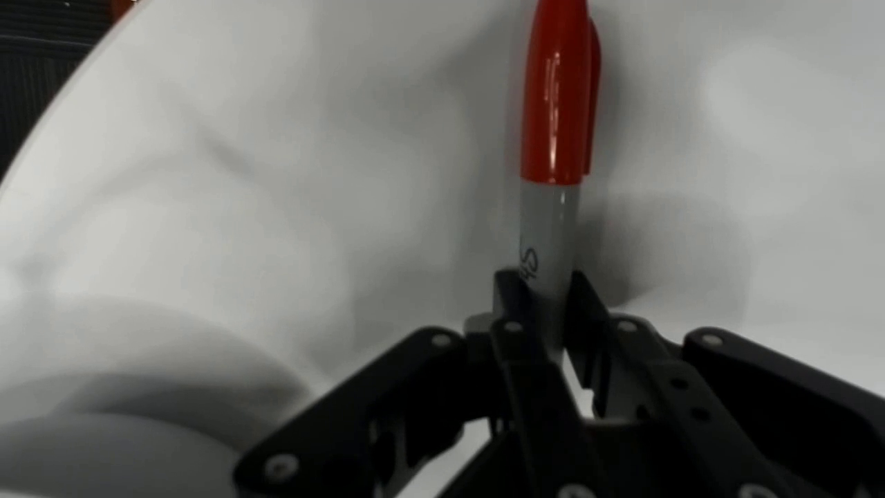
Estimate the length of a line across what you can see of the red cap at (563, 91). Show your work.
Real span ~ 1.8 cm
Endpoints: (524, 89), (590, 93)
Apparent span = sqrt((590 - 524)**2 + (93 - 89)**2) = 66 px
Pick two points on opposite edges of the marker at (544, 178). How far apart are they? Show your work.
Real span ~ 1.7 cm
Endpoints: (520, 176), (580, 182)
Apparent span = sqrt((580 - 520)**2 + (182 - 176)**2) = 60 px
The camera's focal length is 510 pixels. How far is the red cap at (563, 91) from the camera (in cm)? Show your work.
Depth = focal length * real span / apparent span = 510 * 1.8 / 66 = 13.9 cm
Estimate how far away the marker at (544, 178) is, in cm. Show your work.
Depth = focal length * real span / apparent span = 510 * 1.7 / 60 = 14.4 cm
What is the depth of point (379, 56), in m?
0.146
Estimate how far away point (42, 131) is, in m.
0.150
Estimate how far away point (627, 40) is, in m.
0.148
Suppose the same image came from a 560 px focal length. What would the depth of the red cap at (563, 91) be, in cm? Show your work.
Depth = focal length * real span / apparent span = 560 * 1.8 / 66 = 15.3 cm
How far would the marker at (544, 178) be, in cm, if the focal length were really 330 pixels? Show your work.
Depth = focal length * real span / apparent span = 330 * 1.7 / 60 = 9.3 cm
